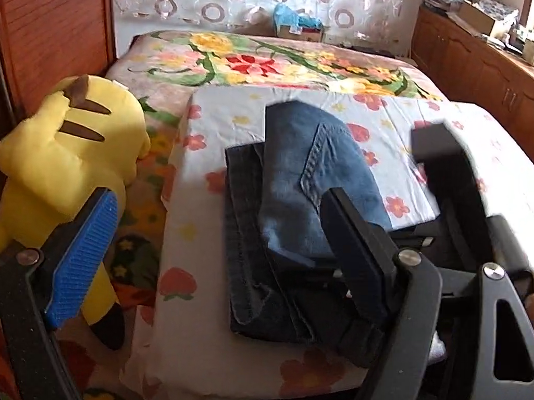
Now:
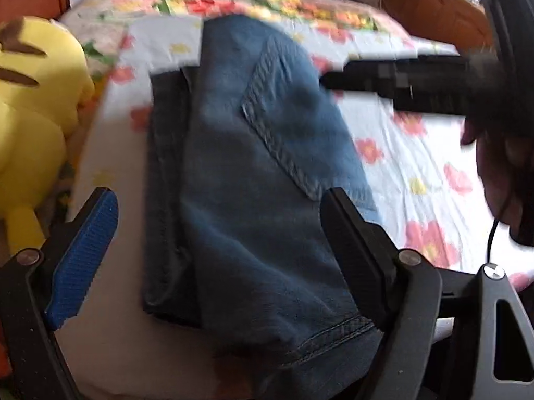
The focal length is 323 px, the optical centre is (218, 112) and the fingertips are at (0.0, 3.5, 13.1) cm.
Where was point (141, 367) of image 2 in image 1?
[229, 372]
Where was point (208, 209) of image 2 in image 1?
[278, 257]
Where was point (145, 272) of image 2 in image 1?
[231, 302]
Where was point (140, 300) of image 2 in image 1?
[229, 324]
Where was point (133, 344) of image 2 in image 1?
[224, 356]
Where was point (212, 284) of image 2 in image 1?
[286, 309]
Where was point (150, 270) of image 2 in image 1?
[235, 300]
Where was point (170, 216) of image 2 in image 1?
[247, 261]
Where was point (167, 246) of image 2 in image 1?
[247, 283]
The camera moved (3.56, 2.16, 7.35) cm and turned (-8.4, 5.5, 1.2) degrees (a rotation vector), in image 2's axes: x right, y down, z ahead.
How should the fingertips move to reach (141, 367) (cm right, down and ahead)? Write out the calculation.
Match in image 1: (229, 372)
Lens distortion: too large to triangulate
Depth by eye ≈ 14.1 cm
Right of the camera ≈ -4.5 cm
Down from the camera ≈ 15.0 cm
From the fingertips = (right, down, depth) - fingertips = (-4.5, 15.0, 14.1) - (0.0, 3.5, 13.1) = (-4.5, 11.5, 1.0) cm
Between the fingers? no
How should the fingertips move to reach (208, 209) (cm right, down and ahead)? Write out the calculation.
Match in image 1: (278, 257)
Lens distortion: too large to triangulate
Depth by eye ≈ 17.4 cm
Right of the camera ≈ -0.6 cm
Down from the camera ≈ 5.4 cm
From the fingertips = (right, down, depth) - fingertips = (-0.6, 5.4, 17.4) - (0.0, 3.5, 13.1) = (-0.6, 1.9, 4.3) cm
Between the fingers? no
